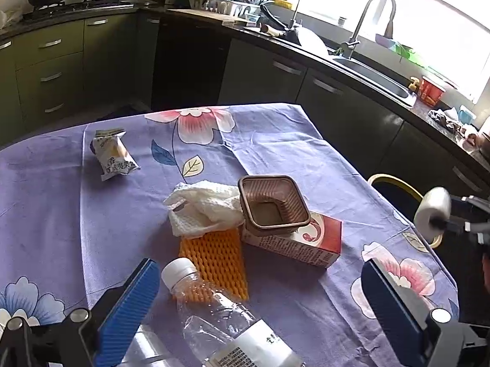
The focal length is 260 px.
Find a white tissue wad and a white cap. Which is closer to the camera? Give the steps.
White tissue wad: pixel (202, 207), depth ≈ 27.2 cm
White cap: pixel (178, 268), depth ≈ 20.9 cm
Compare the depths: 20.9 < 27.2
Closer to the camera: white cap
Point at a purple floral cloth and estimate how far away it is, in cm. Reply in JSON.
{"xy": [59, 236], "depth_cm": 22.6}
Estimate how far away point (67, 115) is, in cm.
132.3
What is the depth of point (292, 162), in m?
0.446
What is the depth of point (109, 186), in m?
0.299
